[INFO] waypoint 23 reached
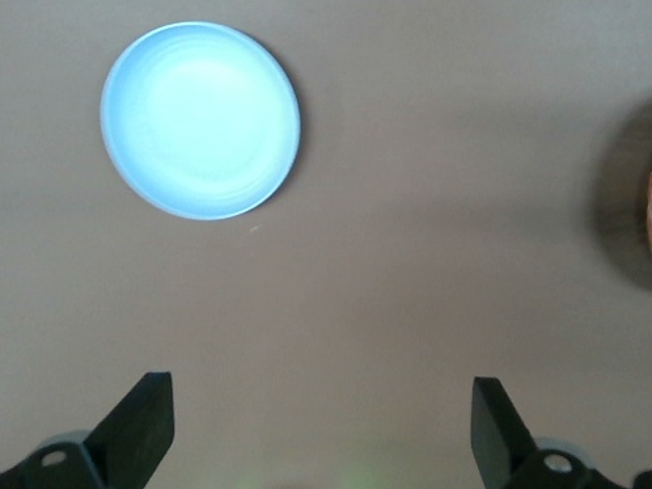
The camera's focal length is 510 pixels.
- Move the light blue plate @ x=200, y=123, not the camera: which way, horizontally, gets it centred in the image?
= right
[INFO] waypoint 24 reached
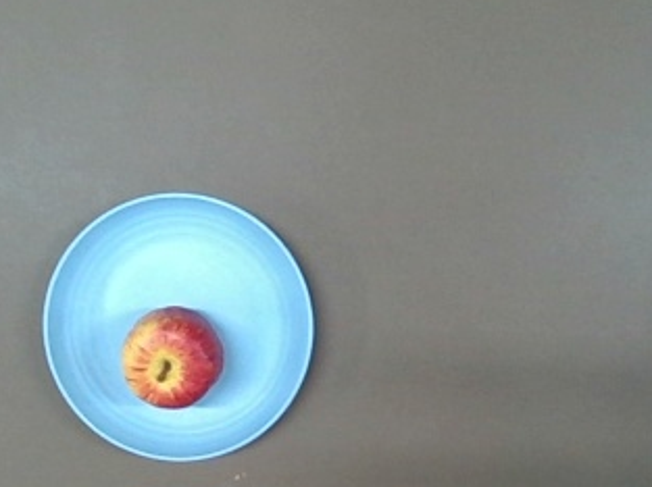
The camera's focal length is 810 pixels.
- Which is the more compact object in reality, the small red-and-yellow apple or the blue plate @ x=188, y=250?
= small red-and-yellow apple
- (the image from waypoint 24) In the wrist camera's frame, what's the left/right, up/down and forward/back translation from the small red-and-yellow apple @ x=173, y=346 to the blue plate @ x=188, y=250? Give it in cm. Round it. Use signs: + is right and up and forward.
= (0, 7, 5)
